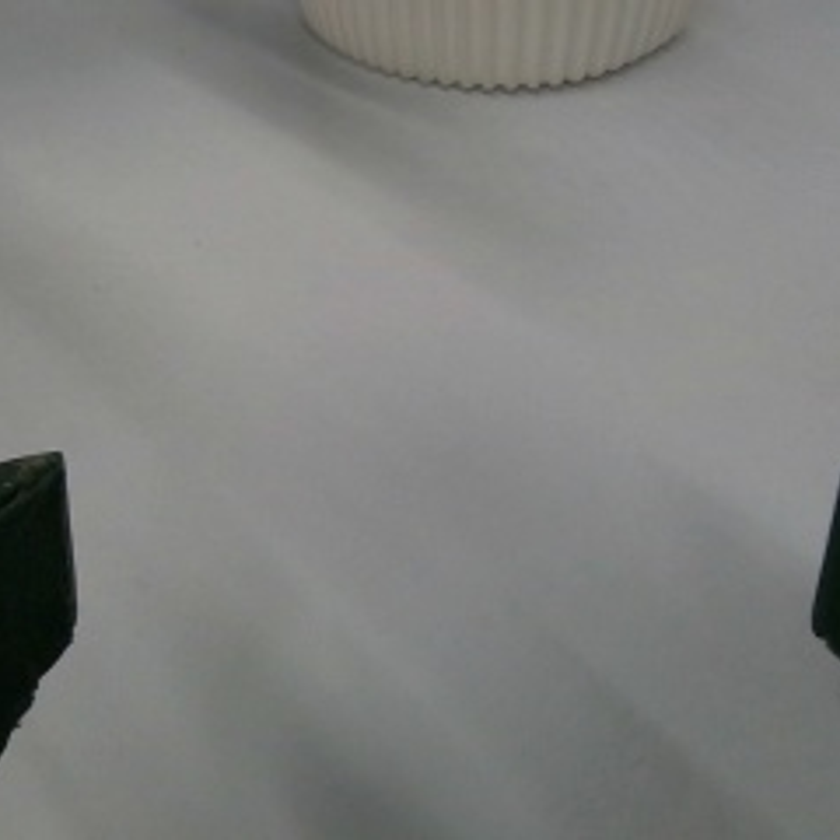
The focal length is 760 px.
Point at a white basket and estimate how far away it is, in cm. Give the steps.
Position in the image: (453, 43)
Edge pixels: (330, 43), (663, 43)
Apparent span = 663 - 330 = 333 px
True span ≈ 11.0 cm
Depth = focal length · true span / apparent span = 760 · 11.0 / 333 = 25.1 cm
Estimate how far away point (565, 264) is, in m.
0.189
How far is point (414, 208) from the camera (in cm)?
21.0
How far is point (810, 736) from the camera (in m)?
0.114
